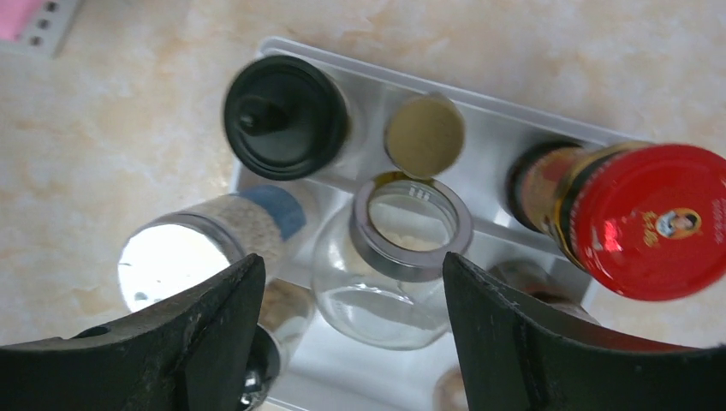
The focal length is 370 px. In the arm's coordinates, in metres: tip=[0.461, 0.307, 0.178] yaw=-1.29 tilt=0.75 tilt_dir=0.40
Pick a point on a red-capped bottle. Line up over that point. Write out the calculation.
Red-capped bottle: at (648, 218)
Going straight down, the gripper lands at: (365, 235)
Gap right in the image ≈ 0.117 m
Gap up in the image ≈ 0.017 m
Image right, in the arm's axes = (cos(yaw), sin(yaw)) = (cos(-1.29), sin(-1.29)) = (0.277, -0.961)
Image up, in the arm's axes = (-sin(yaw), cos(yaw)) = (0.961, 0.277)
Move = gap right × image right + gap up × image up = 0.117 × (0.277, -0.961) + 0.017 × (0.961, 0.277) = (0.049, -0.108) m
Target = tip + move = (0.461, 0.307) + (0.049, -0.108) = (0.510, 0.199) m
Length of the move = √(0.049² + (-0.108)²) = 0.119 m
Lined up before moving (within 0.02 m)? 0.119 ≥ 0.02, so no
